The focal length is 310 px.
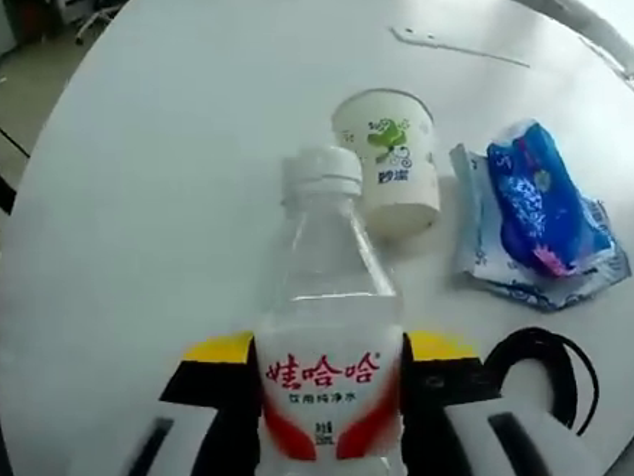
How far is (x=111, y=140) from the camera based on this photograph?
216mm

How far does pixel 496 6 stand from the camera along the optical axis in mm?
587

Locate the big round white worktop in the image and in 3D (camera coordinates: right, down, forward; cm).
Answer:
[192, 133], at (-10.4, -8.4, 22.7)

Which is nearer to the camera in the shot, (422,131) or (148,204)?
(422,131)

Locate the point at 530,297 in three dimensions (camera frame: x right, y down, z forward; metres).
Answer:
(0.157, 0.050, 0.184)

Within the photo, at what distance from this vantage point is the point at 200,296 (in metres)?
0.172

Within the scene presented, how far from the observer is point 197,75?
0.263m

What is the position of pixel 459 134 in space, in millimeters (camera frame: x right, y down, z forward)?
(140, -98, 262)

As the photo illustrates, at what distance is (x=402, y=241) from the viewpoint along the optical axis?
0.202 meters

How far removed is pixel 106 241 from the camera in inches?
6.97

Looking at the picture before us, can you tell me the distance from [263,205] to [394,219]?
0.291ft

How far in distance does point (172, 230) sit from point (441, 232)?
0.188 meters

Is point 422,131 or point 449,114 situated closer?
point 422,131

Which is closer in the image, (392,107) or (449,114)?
(392,107)

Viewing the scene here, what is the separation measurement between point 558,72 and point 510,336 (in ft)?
1.972

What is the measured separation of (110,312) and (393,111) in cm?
21.9

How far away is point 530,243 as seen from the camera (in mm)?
193

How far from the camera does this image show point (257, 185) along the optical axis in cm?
21.1
